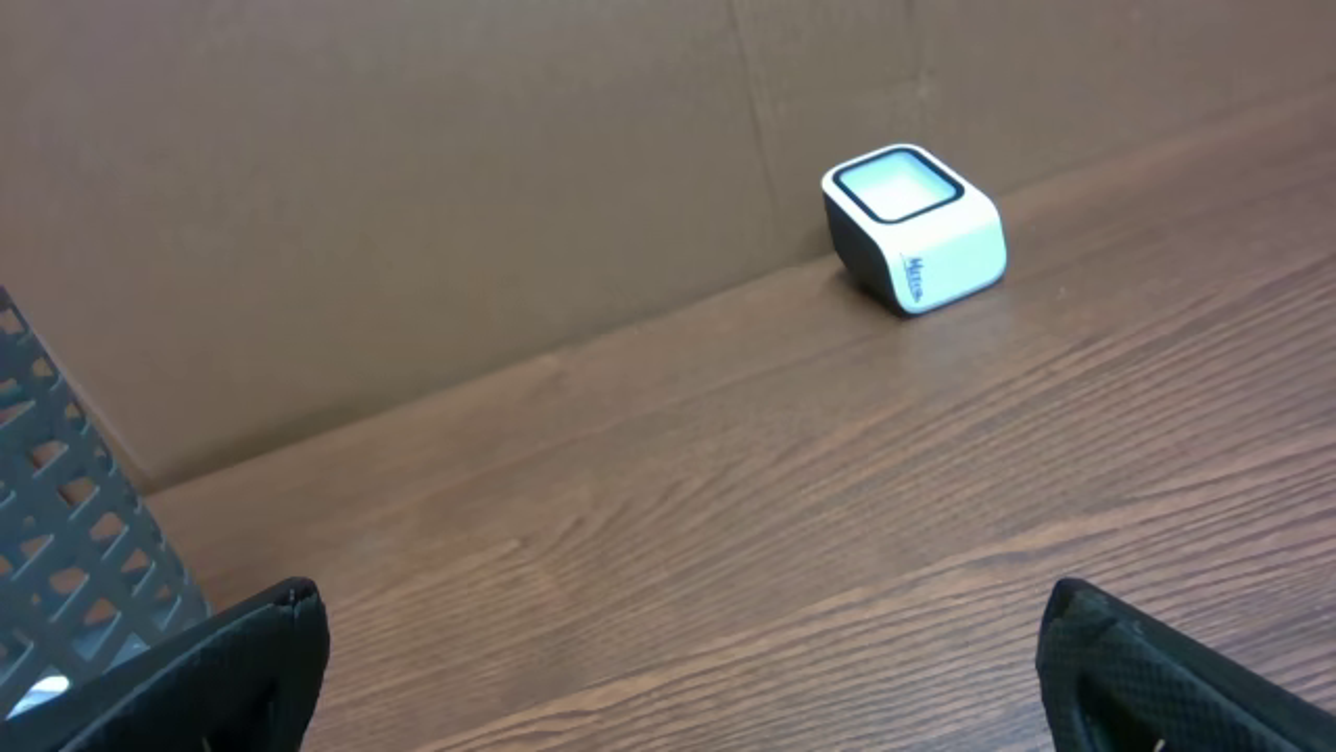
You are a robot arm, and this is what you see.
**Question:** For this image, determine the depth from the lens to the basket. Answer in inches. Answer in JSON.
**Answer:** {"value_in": 11.0}

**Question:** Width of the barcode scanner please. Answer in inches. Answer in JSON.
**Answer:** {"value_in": 4.6}

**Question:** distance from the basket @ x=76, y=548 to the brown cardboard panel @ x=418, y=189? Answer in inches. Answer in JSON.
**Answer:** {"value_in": 14.9}

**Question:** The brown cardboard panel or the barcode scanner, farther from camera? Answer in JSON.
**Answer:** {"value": "brown cardboard panel"}

